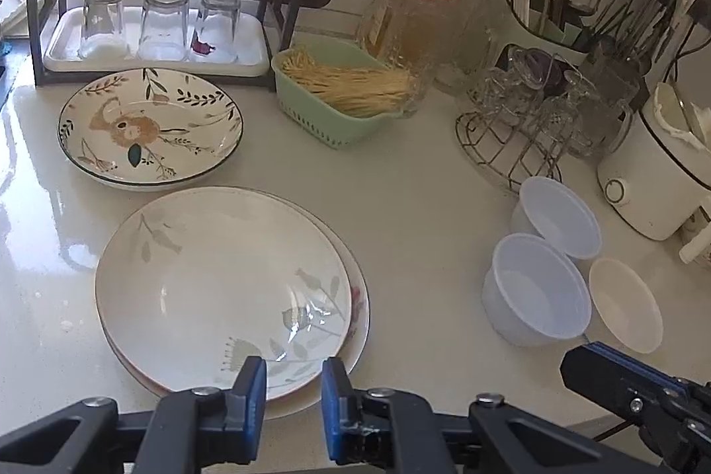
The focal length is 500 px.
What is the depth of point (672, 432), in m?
0.12
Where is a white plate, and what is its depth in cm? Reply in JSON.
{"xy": [211, 278], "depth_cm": 39.1}
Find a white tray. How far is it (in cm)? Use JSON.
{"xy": [60, 55], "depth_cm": 52.1}
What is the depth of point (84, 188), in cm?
42.5
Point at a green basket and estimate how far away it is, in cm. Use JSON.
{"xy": [339, 129], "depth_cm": 49.7}
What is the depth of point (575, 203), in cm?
53.4
